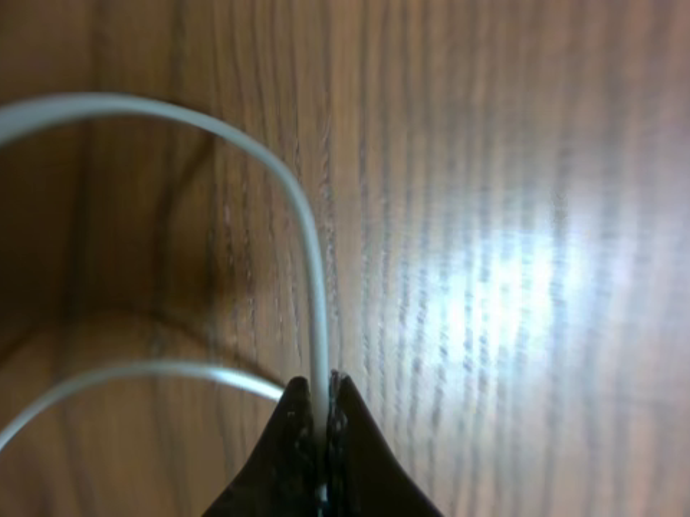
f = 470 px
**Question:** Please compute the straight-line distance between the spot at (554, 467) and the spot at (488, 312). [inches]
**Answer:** 2.4 in

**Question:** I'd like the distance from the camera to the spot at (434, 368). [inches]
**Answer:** 5.5 in

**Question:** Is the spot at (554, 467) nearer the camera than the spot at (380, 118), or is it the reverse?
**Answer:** the spot at (380, 118)

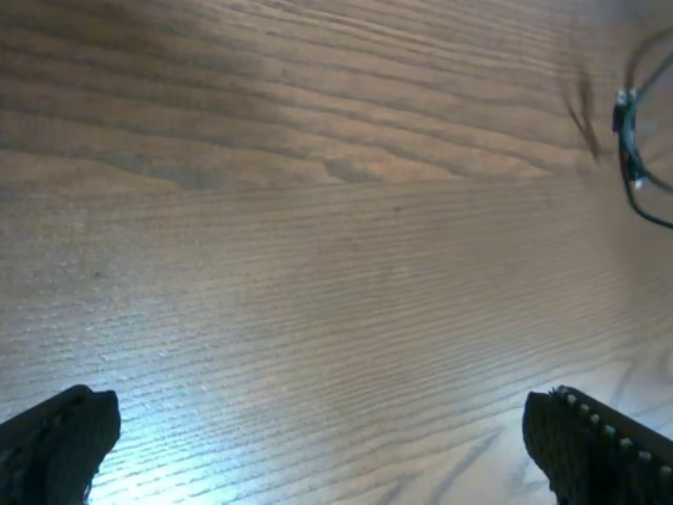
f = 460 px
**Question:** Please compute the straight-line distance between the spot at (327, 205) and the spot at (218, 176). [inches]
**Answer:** 2.4 in

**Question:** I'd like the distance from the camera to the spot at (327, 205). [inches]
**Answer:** 9.7 in

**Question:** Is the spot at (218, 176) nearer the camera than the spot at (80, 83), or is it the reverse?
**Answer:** the spot at (80, 83)

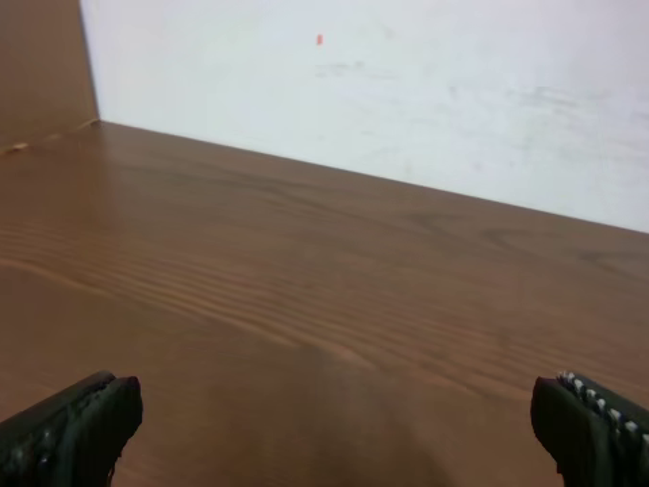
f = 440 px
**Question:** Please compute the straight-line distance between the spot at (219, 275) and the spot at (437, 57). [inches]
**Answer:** 14.4 in

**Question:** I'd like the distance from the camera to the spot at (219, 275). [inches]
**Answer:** 15.8 in

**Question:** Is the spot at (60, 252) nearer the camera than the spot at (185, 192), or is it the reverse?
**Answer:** the spot at (60, 252)

